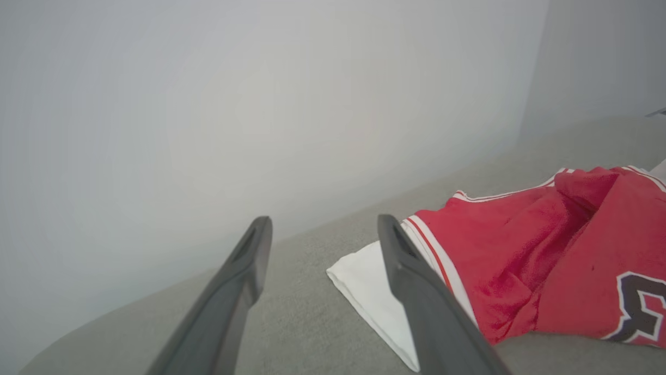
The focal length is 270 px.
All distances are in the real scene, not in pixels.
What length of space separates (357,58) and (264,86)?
154 millimetres

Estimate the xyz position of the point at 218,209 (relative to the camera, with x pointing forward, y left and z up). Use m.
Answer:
(0.455, 0.196, -0.038)

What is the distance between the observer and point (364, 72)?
17.01 inches

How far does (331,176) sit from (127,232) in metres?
0.350

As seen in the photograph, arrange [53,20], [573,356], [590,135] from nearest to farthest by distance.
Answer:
[573,356], [53,20], [590,135]

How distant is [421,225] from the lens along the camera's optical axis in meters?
0.320

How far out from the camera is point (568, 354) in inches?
7.56

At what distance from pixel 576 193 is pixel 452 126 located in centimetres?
31.1

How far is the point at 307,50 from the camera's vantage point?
0.385m

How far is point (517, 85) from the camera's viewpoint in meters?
0.572

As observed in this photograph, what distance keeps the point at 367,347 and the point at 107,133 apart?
0.407 meters

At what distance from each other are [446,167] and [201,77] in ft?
1.687

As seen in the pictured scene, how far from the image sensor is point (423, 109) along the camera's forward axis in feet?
1.669

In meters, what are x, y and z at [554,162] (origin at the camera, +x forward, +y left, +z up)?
(0.374, -0.314, 0.036)

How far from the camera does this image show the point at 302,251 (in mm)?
327

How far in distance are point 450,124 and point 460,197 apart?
0.259m

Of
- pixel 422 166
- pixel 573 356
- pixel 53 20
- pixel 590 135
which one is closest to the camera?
pixel 573 356

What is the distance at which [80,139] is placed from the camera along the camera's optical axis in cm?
33.3

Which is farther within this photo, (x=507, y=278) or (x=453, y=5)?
(x=453, y=5)

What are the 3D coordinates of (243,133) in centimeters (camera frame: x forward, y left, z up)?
(40.9, 13.9, 8.3)

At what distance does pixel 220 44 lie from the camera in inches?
13.43

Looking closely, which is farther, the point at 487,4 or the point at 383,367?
the point at 487,4
